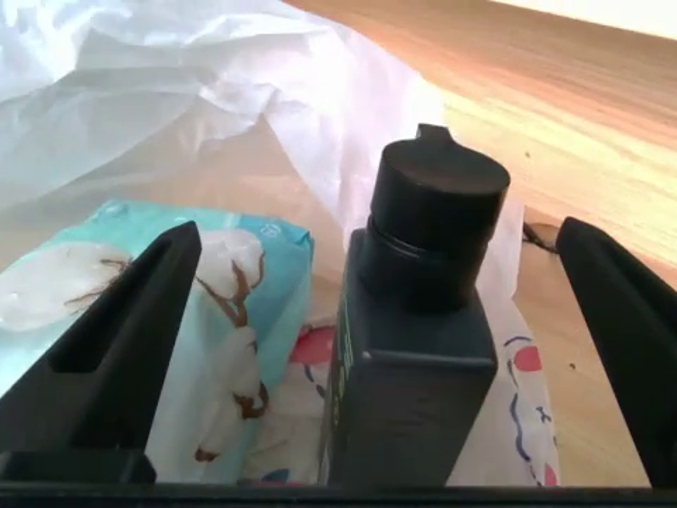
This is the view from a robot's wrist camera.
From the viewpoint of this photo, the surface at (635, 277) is 4 in away.
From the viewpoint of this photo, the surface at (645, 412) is 3 in away.
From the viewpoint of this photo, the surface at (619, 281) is 4 in away.
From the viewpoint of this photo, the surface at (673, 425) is 3 in away.
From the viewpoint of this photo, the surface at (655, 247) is 13 in away.
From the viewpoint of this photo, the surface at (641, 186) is 13 in away.
